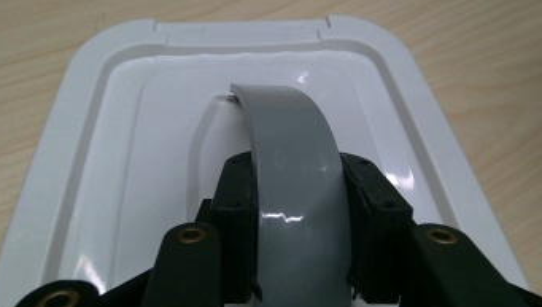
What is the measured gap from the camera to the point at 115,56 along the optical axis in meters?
0.170

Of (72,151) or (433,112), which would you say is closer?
(72,151)

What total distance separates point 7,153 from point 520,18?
0.973 ft

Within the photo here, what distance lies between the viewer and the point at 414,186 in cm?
15.0

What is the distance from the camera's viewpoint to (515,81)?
0.193 meters

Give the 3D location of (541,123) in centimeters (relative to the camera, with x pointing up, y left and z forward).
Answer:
(1.6, -14.2, 18.1)

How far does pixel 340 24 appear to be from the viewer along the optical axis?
188 mm

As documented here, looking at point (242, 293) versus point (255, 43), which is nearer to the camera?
point (242, 293)

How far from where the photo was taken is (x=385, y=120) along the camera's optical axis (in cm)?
16.7

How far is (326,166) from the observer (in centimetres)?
9.4

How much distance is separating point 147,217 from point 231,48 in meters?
0.095

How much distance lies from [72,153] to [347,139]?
0.122 metres

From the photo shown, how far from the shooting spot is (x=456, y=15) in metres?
0.215

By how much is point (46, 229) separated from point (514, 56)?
25.4cm

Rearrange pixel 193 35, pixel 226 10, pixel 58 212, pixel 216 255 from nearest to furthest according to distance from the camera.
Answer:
pixel 216 255 < pixel 58 212 < pixel 193 35 < pixel 226 10

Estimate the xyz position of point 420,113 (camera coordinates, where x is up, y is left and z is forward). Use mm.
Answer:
(19, -71, 165)

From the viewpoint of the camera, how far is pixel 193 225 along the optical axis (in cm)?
7.4

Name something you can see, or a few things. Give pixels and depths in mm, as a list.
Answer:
- white lid [129, 134]: 157 mm
- grey handle [293, 190]: 89 mm
- wooden table [10, 38]: 185 mm
